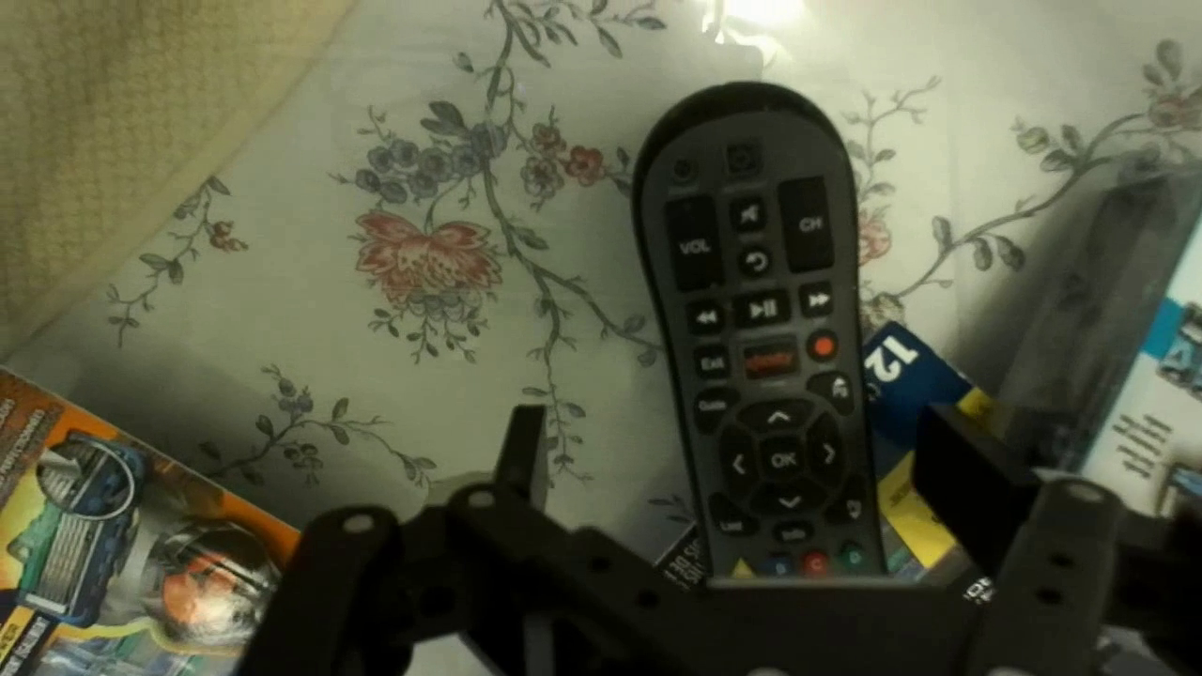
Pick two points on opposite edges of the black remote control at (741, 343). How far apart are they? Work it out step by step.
Physical size ≈ 4.5 cm
Edge pixels: (667, 354), (860, 327)
Apparent size = √((860 - 667)² + (354 - 327)²) = 195 px
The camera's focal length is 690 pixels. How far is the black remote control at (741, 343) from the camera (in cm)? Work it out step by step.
Depth = focal length × physical size / apparent size = 690 × 4.5 / 195 = 15.9 cm
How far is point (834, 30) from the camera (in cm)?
17.1
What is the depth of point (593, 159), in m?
0.18
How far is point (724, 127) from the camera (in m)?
0.14
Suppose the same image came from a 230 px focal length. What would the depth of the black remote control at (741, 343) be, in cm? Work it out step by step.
Depth = focal length × physical size / apparent size = 230 × 4.5 / 195 = 5.3 cm
